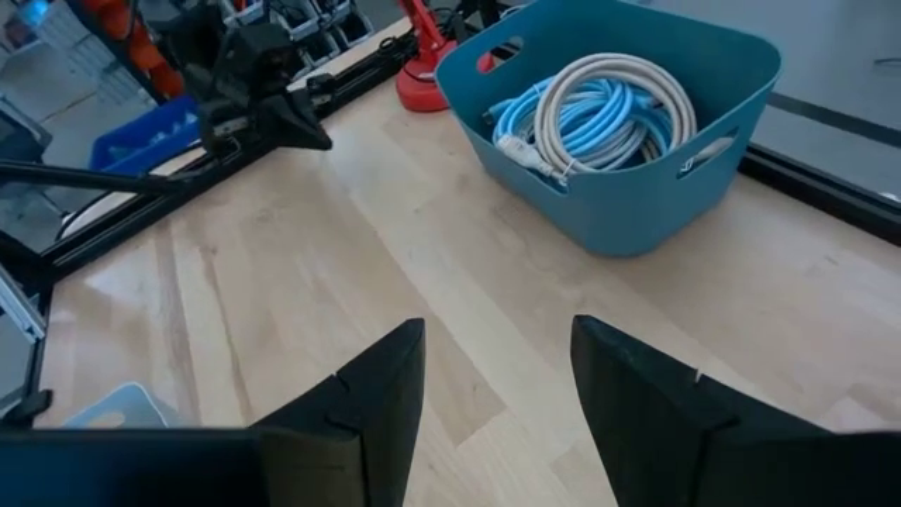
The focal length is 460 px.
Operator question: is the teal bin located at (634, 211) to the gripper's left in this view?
No

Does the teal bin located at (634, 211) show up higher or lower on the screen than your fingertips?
The teal bin located at (634, 211) is higher in the 2D image.

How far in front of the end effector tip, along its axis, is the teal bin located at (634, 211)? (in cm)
I'd say 22.6 centimetres.

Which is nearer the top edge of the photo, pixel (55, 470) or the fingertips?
The fingertips are nearer the top of the photo than pixel (55, 470).

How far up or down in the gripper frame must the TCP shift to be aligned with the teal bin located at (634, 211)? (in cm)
It's 3.0 centimetres down in the gripper's frame.

